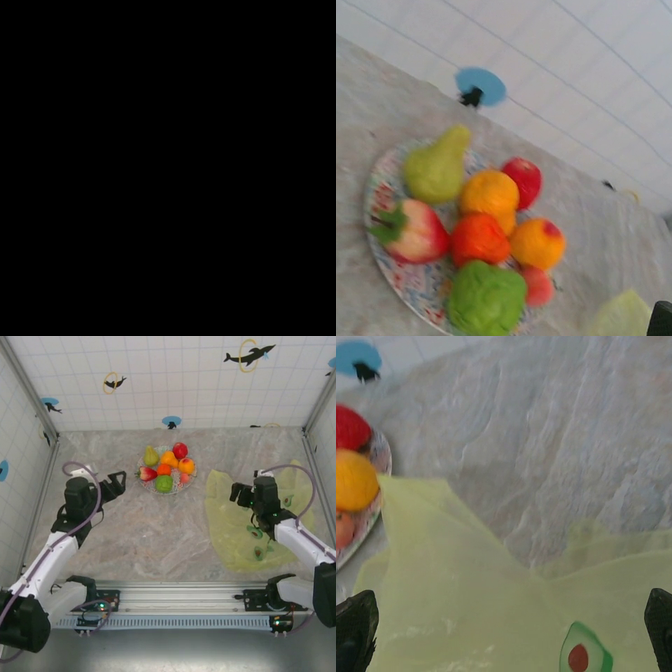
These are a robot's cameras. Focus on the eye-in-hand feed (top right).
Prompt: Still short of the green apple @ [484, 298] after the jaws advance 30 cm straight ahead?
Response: No.

